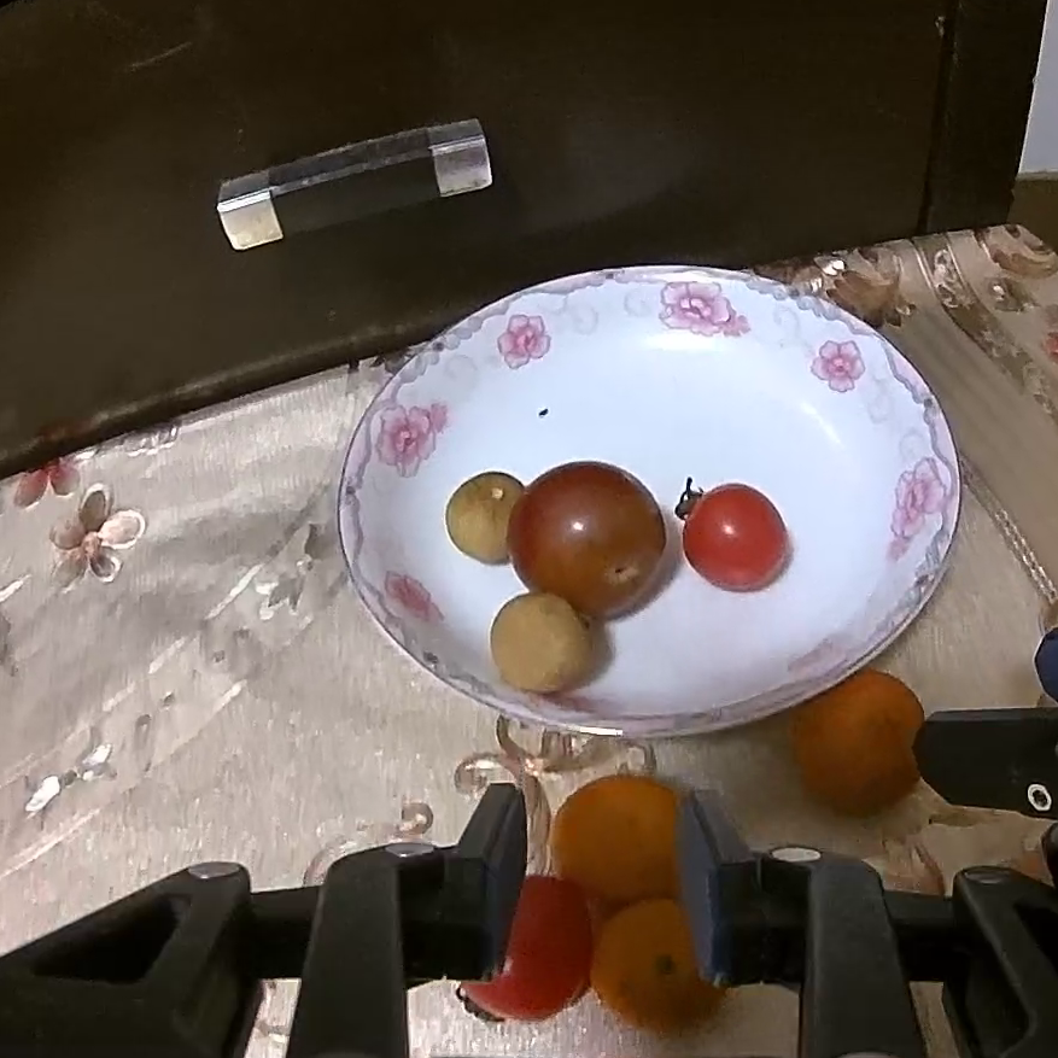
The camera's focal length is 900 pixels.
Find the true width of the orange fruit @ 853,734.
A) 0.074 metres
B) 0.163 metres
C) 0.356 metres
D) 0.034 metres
D) 0.034 metres
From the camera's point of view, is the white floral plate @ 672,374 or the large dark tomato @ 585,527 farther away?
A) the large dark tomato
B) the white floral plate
B) the white floral plate
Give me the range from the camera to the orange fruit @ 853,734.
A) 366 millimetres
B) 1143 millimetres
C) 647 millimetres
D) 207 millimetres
D) 207 millimetres
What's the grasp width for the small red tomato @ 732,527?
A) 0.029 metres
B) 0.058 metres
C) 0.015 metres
A) 0.029 metres
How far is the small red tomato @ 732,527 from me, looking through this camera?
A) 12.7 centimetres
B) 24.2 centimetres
B) 24.2 centimetres
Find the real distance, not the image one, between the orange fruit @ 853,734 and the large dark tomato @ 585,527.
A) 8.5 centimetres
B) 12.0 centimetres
A) 8.5 centimetres
